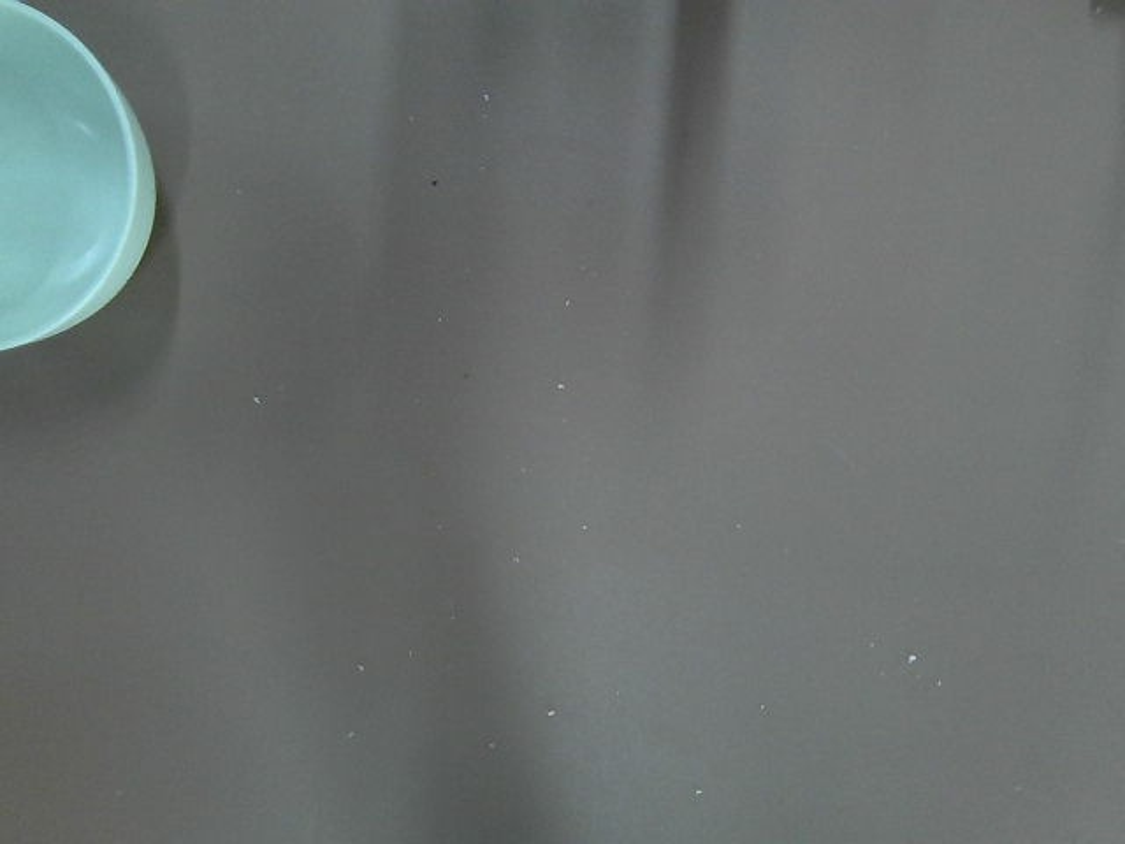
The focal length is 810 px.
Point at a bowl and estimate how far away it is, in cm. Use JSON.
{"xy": [76, 166], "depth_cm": 35.4}
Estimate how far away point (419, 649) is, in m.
0.368
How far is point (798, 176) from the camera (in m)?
0.359
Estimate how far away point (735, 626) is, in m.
0.370
